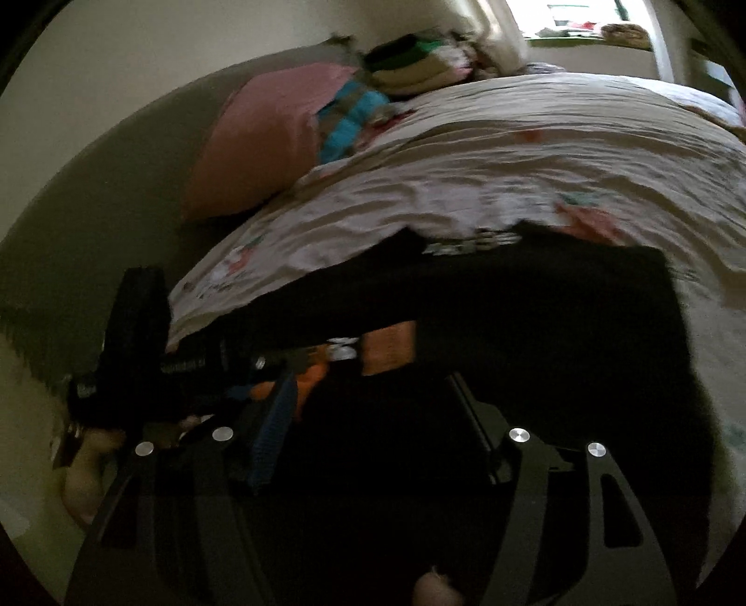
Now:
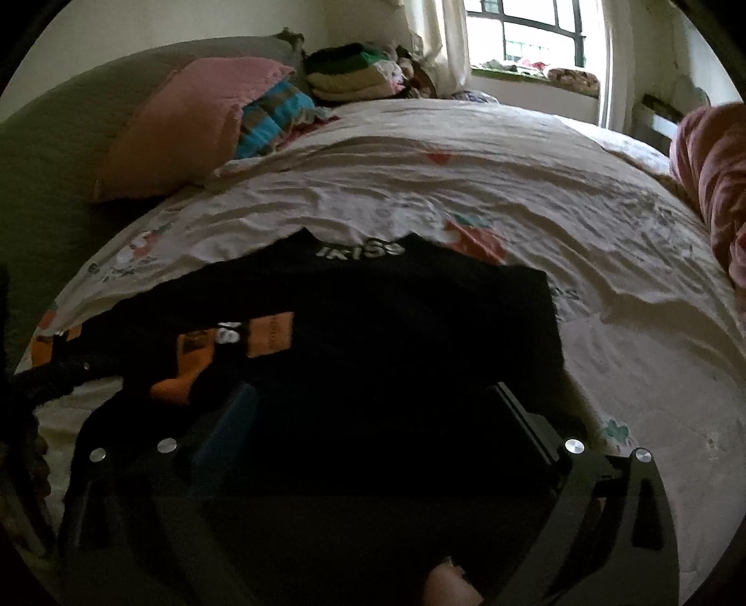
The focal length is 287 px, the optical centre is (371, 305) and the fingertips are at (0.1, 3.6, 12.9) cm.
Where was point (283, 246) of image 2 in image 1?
[388, 247]
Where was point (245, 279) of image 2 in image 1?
[353, 285]
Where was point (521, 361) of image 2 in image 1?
[654, 358]
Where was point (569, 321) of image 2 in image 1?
[691, 307]
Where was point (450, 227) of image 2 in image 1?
[560, 209]
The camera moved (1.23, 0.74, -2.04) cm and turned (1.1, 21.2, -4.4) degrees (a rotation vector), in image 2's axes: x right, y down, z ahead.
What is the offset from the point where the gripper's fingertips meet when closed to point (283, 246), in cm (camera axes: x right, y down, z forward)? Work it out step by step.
Match in image 1: (388, 247)
Lens distortion: small
Without the rotation = (388, 247) rotated by (-1.1, -21.2, 4.4) degrees = (284, 248)
Disparity in y = 248 - 246 = 2 px, too small to triangulate
Depth by eye ≈ 31.6 cm
Right of the camera ≈ -10.2 cm
Down from the camera ≈ -6.8 cm
From the fingertips = (right, down, depth) - fingertips = (-10.2, -6.8, 31.6) - (0.1, 3.6, 12.9) = (-10.3, -10.4, 18.7) cm
Would closing now pinch that exact spot? no
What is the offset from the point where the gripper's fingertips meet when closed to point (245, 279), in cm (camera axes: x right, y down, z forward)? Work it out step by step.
Match in image 1: (353, 285)
Lens distortion: small
Without the rotation = (353, 285) rotated by (-1.1, -21.2, 4.4) degrees = (240, 283)
Disparity in x = 240 - 245 = -5 px, too small to triangulate
Depth by eye ≈ 29.3 cm
Right of the camera ≈ -13.9 cm
Down from the camera ≈ -2.9 cm
From the fingertips = (right, down, depth) - fingertips = (-13.9, -2.9, 29.3) - (0.1, 3.6, 12.9) = (-14.0, -6.5, 16.4) cm
Would closing now pinch that exact spot? no
